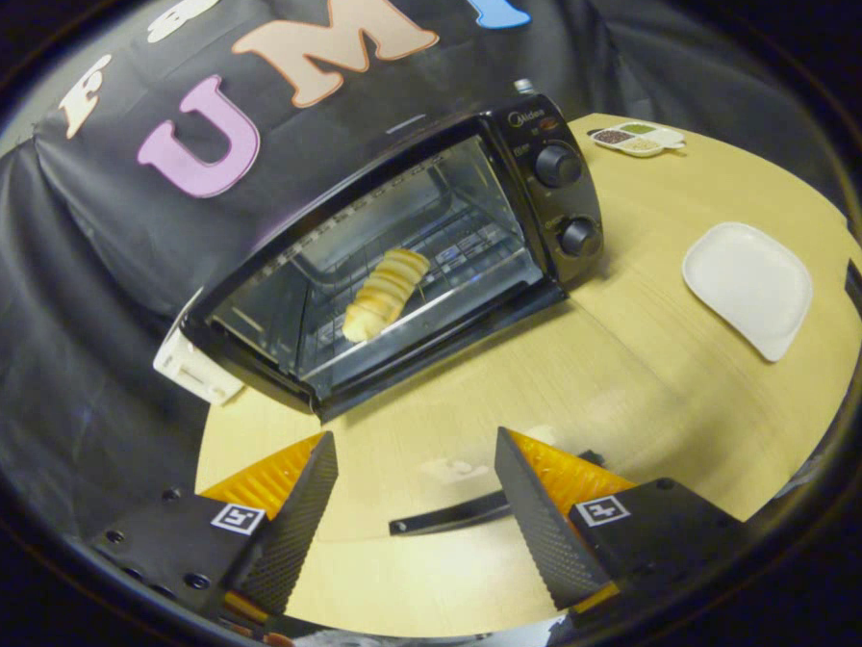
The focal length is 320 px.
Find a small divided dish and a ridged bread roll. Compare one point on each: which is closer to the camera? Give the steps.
Small divided dish: pixel (641, 138), depth ≈ 36.9 cm
Ridged bread roll: pixel (386, 294), depth ≈ 24.6 cm
Depths: 24.6 < 36.9
Closer to the camera: ridged bread roll
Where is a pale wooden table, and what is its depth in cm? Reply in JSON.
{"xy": [660, 382], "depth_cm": 18.3}
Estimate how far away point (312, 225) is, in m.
0.193
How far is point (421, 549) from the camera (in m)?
0.185
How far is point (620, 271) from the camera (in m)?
0.266
